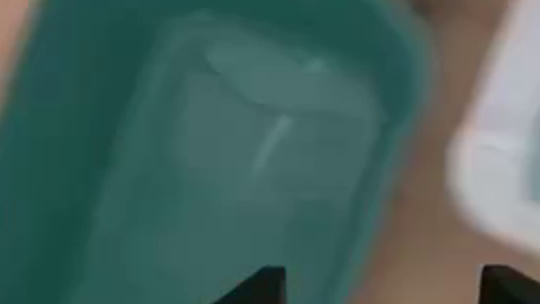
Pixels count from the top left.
Camera distance of pixel (437, 211)?
[1] 287 millimeters
[2] 488 millimeters
Answer: 1
how far away is pixel (375, 53) from the camera in this shot
[1] 778 millimeters
[2] 448 millimeters
[3] 258 millimeters
Answer: 3
What's the depth of pixel (483, 145) in this frame?
[1] 410 millimeters
[2] 279 millimeters
Answer: 2
Find the depth of pixel (305, 17).
[1] 157 millimeters
[2] 268 millimeters
[3] 458 millimeters
[4] 782 millimeters
Answer: 2
From this vantage point, how far off is pixel (235, 119)?
[1] 144 millimeters
[2] 68 millimeters
[3] 32 millimeters
[4] 307 millimeters
Answer: 4
